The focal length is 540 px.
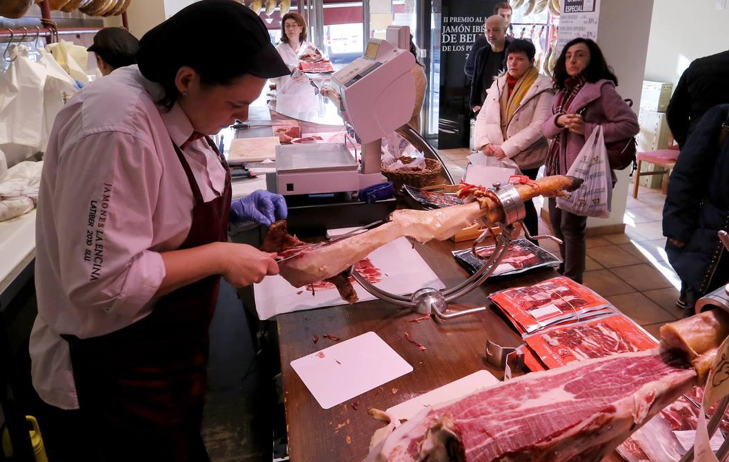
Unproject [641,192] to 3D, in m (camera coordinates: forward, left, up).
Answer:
(6.17, -3.19, 0.44)

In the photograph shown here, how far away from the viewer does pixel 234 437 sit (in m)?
2.69

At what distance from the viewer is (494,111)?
3.94 m

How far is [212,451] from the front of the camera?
2.60m

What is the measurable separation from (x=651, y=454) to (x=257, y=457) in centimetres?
190

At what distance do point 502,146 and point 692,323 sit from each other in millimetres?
3031

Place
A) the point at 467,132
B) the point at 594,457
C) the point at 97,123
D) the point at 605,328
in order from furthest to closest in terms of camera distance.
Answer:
the point at 467,132
the point at 605,328
the point at 97,123
the point at 594,457

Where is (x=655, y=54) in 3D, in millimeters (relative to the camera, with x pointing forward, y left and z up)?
(6915, -3799, 2310)

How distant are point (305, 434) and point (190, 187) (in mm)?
655

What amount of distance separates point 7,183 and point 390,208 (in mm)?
1715

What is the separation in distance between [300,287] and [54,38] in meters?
2.65

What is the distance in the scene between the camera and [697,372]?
0.85 meters

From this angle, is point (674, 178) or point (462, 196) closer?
point (462, 196)

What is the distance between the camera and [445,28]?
295 inches

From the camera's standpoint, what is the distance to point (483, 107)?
4.05 meters

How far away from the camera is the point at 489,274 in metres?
1.74

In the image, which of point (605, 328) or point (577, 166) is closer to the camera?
point (605, 328)

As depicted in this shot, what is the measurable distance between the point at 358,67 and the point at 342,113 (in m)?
0.41

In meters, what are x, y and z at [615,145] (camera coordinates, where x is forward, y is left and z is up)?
(3.28, -1.54, 0.53)

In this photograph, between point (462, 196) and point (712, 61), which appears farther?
point (712, 61)

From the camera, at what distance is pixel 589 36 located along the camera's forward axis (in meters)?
4.41

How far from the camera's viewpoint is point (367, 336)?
5.34ft

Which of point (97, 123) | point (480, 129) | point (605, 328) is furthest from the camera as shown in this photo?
point (480, 129)
